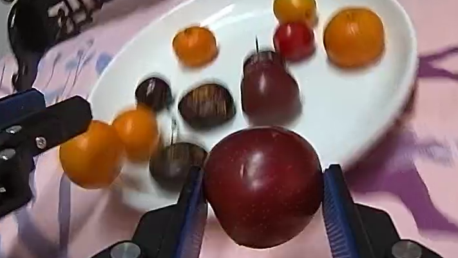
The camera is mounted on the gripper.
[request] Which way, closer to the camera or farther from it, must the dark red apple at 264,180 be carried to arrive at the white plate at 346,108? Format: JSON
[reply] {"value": "farther"}
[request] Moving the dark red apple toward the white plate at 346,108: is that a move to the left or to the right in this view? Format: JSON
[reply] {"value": "right"}
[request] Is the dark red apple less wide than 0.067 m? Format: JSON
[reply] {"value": true}
